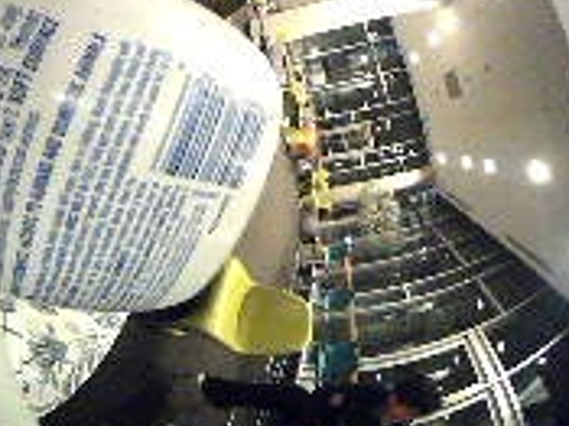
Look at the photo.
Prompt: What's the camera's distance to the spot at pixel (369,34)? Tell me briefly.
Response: About 4.06 meters.

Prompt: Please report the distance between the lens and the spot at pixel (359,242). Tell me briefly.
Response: Close to 5.62 meters.

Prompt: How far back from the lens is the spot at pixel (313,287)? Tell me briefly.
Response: 4.51 meters or so.

